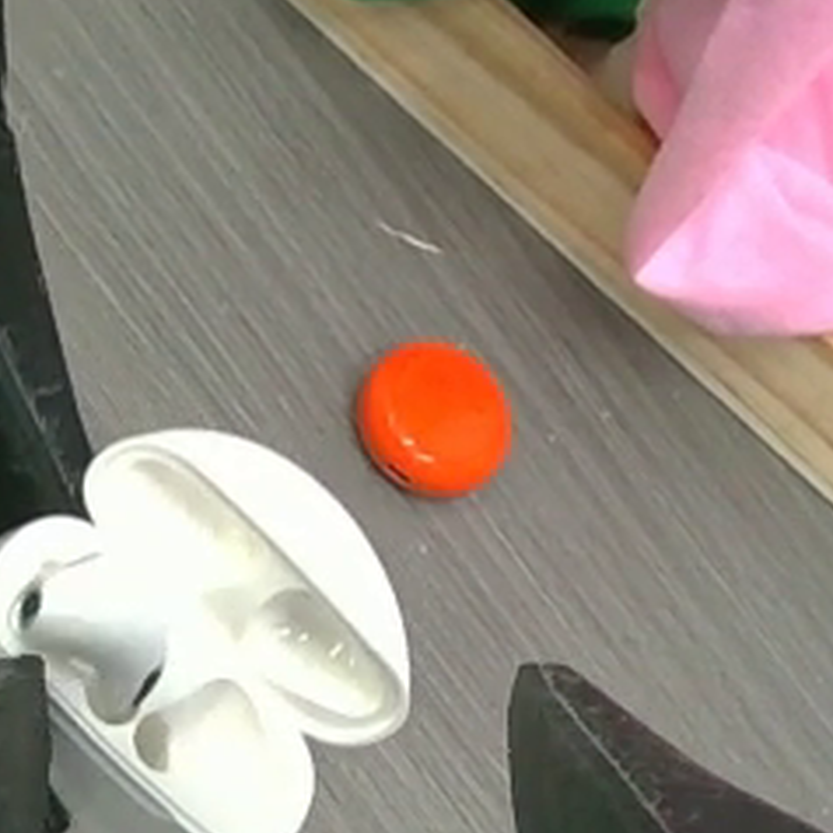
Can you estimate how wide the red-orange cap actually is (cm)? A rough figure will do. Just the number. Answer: 5
